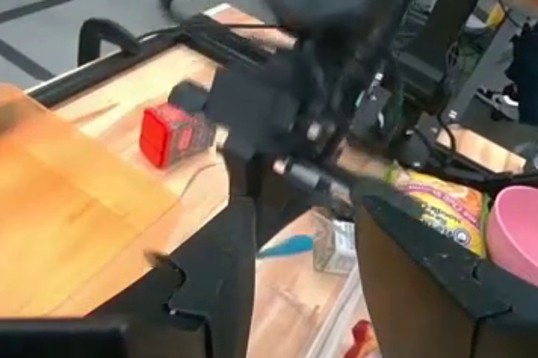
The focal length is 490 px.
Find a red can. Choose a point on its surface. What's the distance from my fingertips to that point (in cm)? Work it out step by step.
Where the fingertips would meet: pixel (312, 218), depth ≈ 11.0 cm
Red can: pixel (177, 135), depth ≈ 56.0 cm
Ahead = object depth - fingertip depth = 56.0 - 11.0 = 45.0 cm
Right of the fingertips ≈ -11.3 cm
Down from the fingertips ≈ -1.7 cm
Distance = sqrt(ahead^2 + right^2 + down^2) = sqrt(45.0^2 + (-11.3)^2 + (-1.7)^2) = 46.4 cm
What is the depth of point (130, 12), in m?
2.652
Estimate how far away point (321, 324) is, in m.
0.479
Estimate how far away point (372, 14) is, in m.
0.245
